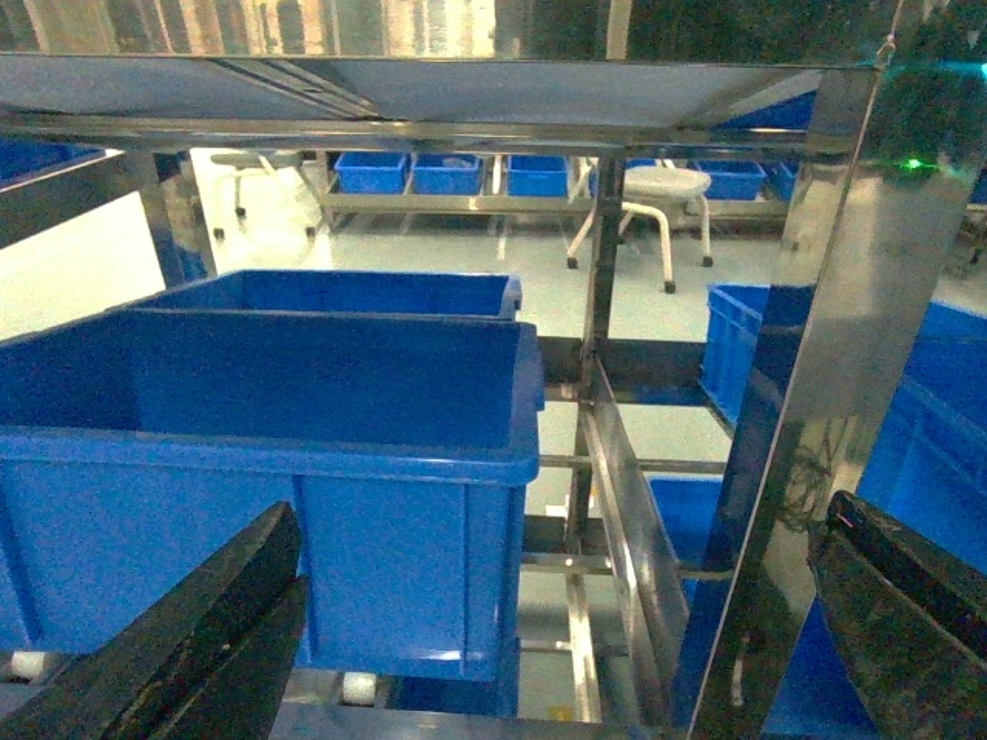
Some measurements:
Q: Lateral shift needed to align the end effector with the blue crate @ column 173, row 469?
A: 20.0 centimetres to the left, approximately.
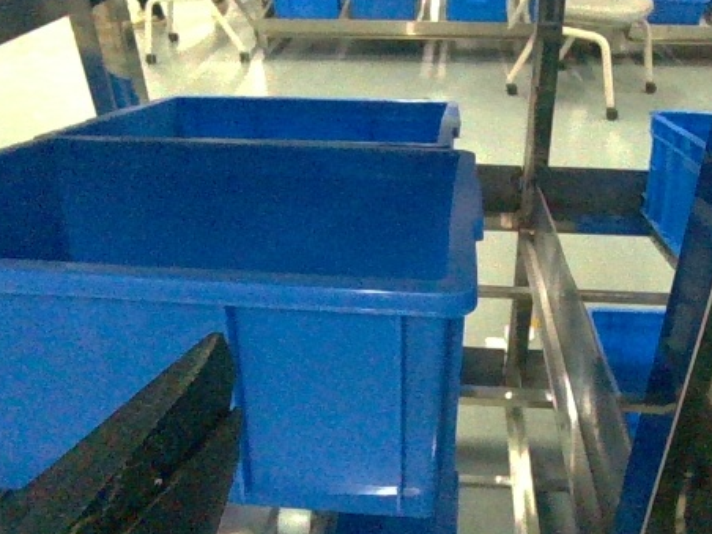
Q: Lateral shift needed to align the end effector with the blue crate @ column 314, row 307?
A: 7.7 centimetres to the left, approximately.
